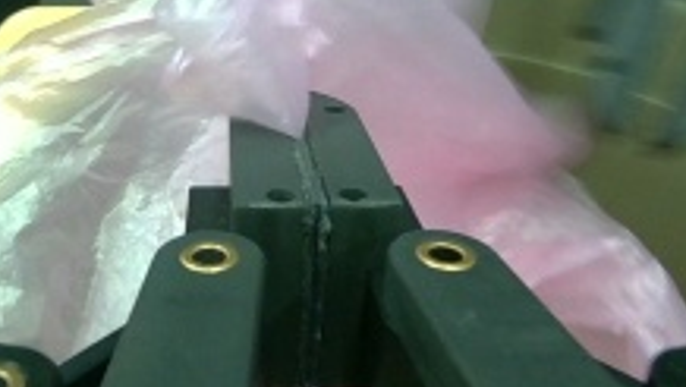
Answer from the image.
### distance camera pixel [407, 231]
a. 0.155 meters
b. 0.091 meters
b. 0.091 meters

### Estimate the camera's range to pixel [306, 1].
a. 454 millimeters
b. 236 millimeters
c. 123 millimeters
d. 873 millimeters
c. 123 millimeters

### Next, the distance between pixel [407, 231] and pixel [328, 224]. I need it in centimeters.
1.1 centimeters

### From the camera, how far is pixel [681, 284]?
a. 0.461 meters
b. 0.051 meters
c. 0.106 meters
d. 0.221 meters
d. 0.221 meters

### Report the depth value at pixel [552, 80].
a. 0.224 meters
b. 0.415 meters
a. 0.224 meters

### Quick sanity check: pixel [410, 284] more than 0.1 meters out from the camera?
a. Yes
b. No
b. No

